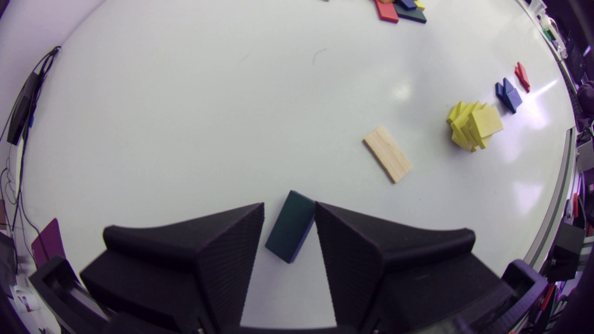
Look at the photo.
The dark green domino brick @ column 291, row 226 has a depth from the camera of 129 mm.
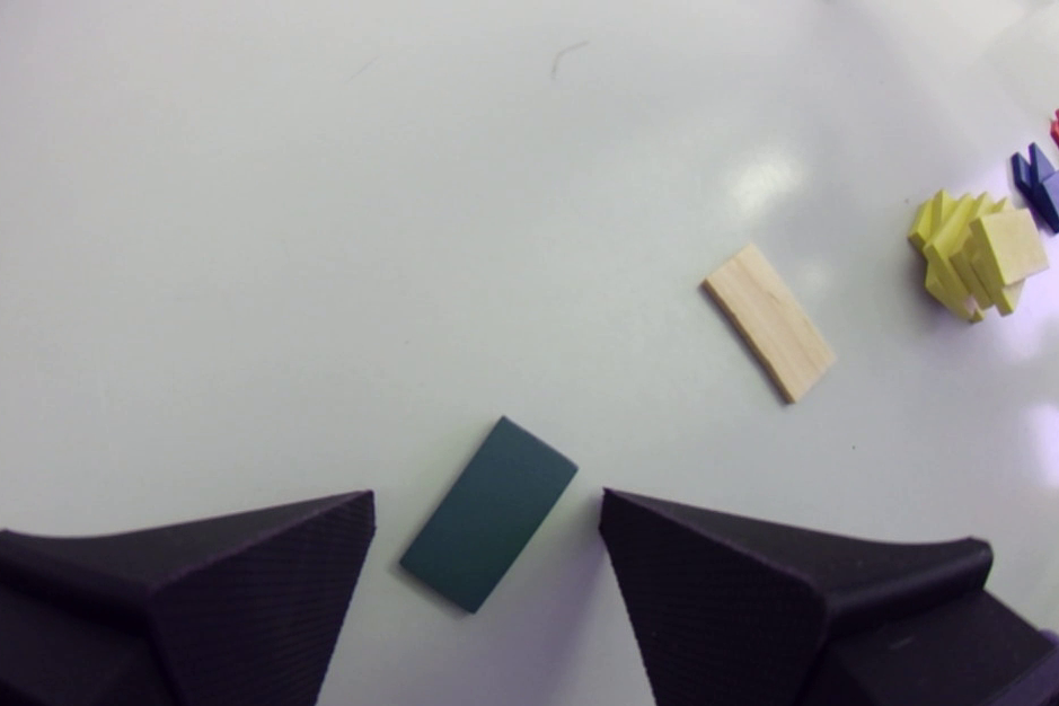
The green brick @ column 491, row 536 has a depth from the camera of 112 mm.
